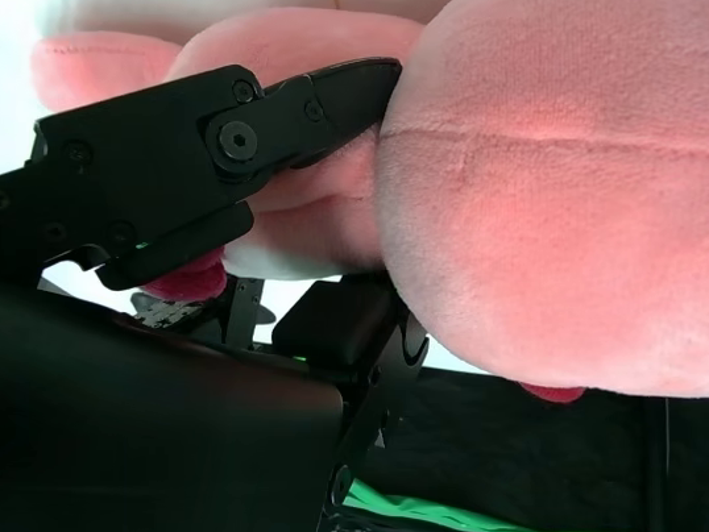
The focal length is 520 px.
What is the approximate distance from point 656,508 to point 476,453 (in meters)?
0.227

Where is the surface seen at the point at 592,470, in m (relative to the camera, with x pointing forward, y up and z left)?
(0.700, -0.276, -0.321)

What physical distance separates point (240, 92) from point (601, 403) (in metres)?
0.775

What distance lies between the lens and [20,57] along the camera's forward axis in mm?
198

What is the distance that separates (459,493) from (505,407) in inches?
5.42

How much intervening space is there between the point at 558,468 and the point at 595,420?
85mm

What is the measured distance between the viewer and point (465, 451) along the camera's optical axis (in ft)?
2.462

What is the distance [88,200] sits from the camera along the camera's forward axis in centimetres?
7.3

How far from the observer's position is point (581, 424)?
730 mm

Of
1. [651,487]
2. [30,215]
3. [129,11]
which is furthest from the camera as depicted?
[651,487]

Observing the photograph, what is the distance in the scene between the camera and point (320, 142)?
93 mm

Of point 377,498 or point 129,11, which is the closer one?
point 129,11

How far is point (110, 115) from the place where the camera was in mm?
75

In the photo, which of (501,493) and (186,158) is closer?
(186,158)

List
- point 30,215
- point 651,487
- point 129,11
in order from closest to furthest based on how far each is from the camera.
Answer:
1. point 30,215
2. point 129,11
3. point 651,487

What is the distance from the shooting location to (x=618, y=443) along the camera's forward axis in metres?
0.706

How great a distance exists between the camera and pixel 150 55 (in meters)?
0.165

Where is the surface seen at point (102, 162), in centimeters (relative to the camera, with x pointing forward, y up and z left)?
(7.4, 1.5, 3.6)

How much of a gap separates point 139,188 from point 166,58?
0.352 feet

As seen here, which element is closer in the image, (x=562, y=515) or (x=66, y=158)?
(x=66, y=158)

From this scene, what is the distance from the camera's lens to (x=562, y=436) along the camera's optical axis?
2.393ft

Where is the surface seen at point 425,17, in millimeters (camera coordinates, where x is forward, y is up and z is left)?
(145, 71, -20)

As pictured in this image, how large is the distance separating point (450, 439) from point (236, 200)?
2.435ft
